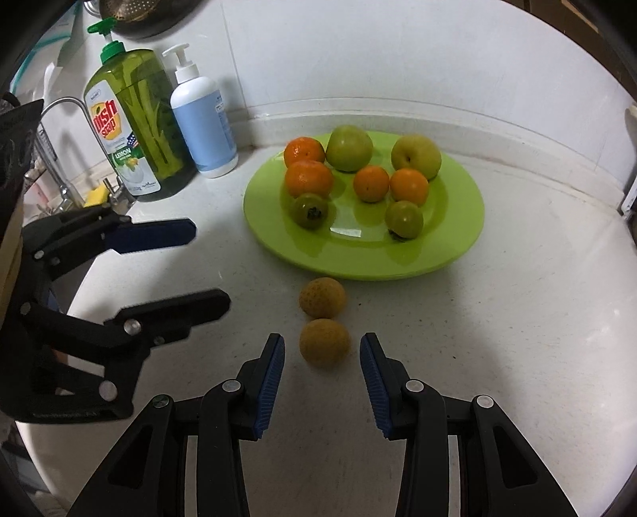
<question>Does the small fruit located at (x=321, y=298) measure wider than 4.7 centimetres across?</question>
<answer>nope</answer>
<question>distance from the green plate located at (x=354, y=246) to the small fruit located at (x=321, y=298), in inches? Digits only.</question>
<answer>2.2</answer>
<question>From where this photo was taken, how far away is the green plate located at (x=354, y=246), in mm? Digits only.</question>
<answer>175</answer>
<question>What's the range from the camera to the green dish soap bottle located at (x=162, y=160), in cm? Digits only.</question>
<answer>23.6</answer>
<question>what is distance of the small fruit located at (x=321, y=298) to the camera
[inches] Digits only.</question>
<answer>5.5</answer>
